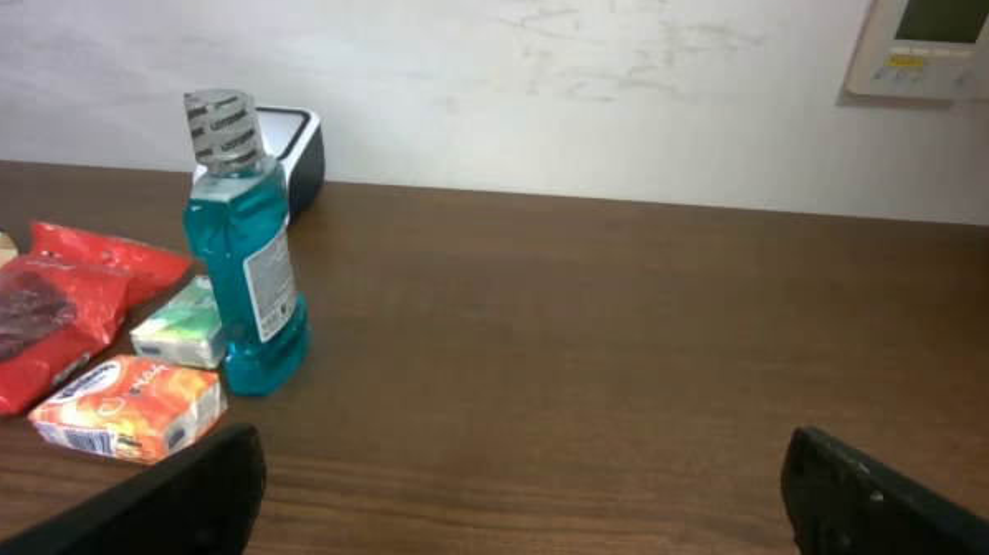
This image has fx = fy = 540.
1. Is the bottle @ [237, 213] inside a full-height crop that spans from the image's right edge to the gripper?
no
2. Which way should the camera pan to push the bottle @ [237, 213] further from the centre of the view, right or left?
right
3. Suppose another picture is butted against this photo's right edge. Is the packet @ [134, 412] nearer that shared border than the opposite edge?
no
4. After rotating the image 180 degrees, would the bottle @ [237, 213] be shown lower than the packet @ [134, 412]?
yes
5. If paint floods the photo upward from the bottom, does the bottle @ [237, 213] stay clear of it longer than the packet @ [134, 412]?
yes
